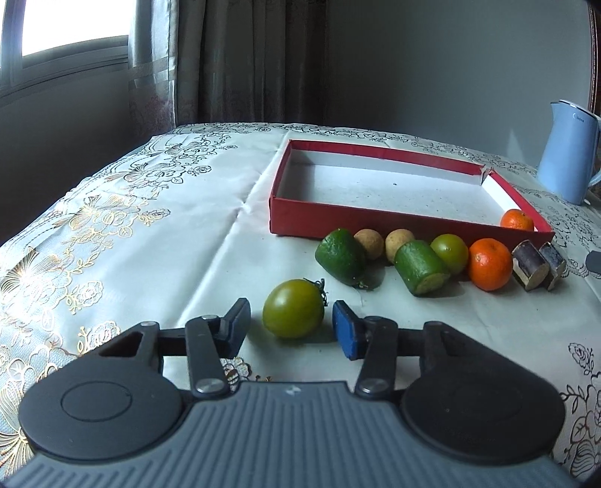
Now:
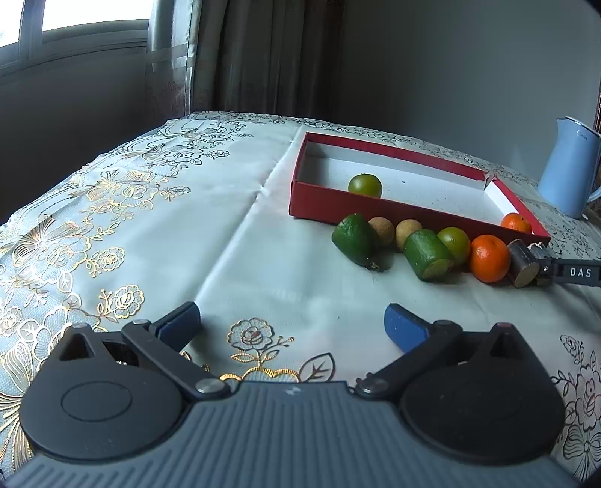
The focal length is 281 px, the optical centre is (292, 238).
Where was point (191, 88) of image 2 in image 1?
[175, 101]
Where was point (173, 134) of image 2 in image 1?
[156, 152]
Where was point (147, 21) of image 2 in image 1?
[126, 37]
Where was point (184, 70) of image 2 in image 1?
[167, 83]
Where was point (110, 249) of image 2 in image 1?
[89, 282]
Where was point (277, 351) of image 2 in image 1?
hidden
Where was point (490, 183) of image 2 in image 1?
[487, 177]
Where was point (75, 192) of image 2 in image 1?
[59, 221]
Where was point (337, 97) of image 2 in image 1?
[326, 98]
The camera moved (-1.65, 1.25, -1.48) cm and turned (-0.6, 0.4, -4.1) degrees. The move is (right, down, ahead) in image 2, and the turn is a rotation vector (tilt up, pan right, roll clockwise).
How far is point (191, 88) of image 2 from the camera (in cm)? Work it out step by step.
Match in image 1: (175, 101)
Lens distortion: too large to triangulate
Depth ~ 61.5 cm
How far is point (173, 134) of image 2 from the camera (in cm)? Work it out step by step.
Match in image 1: (156, 152)
Lens distortion: too large to triangulate
Depth ~ 45.3 cm
